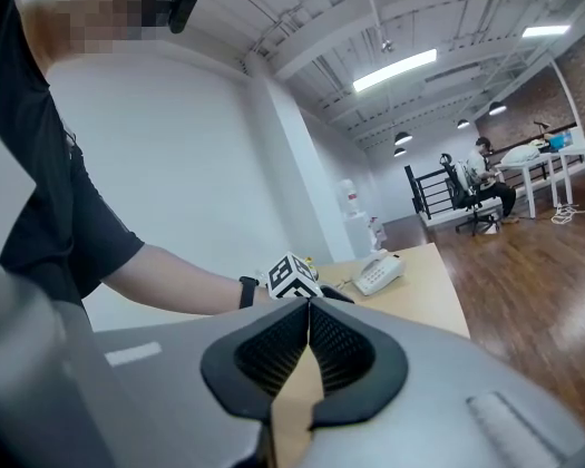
depth of the point at (331, 173) = 2.62 metres
how much farther the point at (426, 218) is than the point at (263, 137) = 1.41 metres
camera depth of the point at (216, 230) = 0.97 metres
